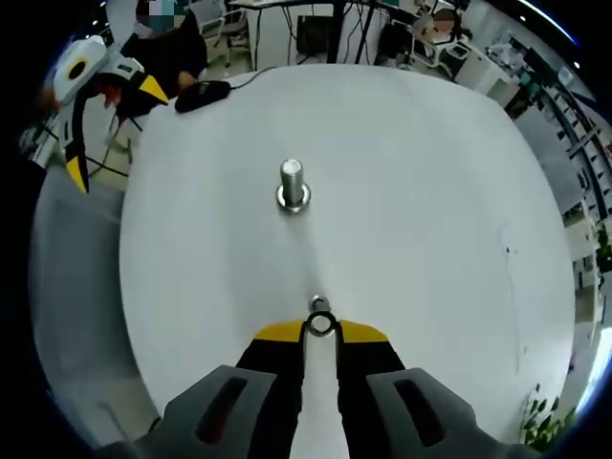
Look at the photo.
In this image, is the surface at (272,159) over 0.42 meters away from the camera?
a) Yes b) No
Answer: b
